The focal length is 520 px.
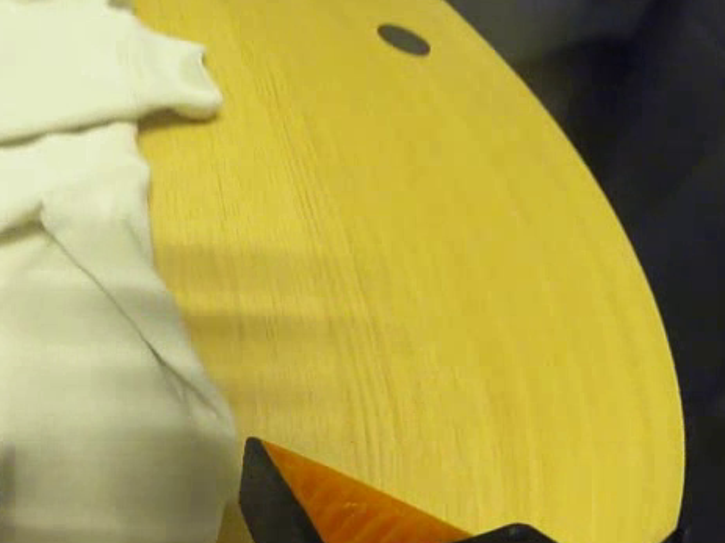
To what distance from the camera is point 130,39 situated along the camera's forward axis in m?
0.272

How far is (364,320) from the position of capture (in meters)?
0.255

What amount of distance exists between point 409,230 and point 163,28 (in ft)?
0.866

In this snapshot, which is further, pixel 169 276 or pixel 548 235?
pixel 548 235

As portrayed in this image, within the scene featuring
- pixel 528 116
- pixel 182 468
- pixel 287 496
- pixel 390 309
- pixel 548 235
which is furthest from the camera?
pixel 528 116

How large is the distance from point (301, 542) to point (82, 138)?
249 mm

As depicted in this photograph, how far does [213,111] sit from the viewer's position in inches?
11.42

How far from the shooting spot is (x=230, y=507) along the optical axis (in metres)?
0.173

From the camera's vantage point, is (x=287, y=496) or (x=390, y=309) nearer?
(x=287, y=496)

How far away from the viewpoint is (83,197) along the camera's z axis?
21.1 cm

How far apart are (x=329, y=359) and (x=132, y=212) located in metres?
0.124

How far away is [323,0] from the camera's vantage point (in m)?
0.469

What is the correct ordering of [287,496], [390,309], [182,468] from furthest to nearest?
[390,309] → [182,468] → [287,496]

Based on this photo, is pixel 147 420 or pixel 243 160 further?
pixel 243 160

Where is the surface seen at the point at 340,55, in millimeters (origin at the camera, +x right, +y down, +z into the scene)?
(-3, -208, 406)

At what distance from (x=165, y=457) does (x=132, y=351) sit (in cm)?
5.1

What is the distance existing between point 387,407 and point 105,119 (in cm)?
23.1

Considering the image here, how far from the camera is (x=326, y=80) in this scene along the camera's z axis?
37.3 cm

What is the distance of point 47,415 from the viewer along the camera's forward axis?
151 mm

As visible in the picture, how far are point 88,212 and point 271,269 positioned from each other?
96 millimetres

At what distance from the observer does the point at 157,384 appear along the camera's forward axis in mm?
178

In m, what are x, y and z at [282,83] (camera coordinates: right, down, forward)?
(-0.050, -0.157, 0.349)

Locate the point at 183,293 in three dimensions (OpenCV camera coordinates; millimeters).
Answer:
(-81, 12, 218)
